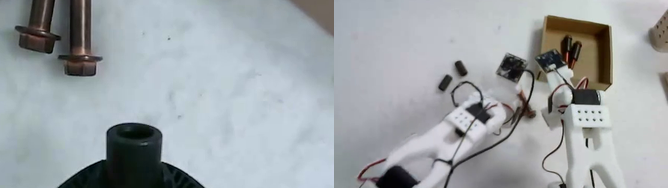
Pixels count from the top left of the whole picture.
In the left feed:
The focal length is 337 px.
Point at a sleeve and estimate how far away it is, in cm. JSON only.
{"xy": [133, 147], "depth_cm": 11.1}
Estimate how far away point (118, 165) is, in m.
0.115
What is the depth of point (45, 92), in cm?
17.1
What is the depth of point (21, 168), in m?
0.179
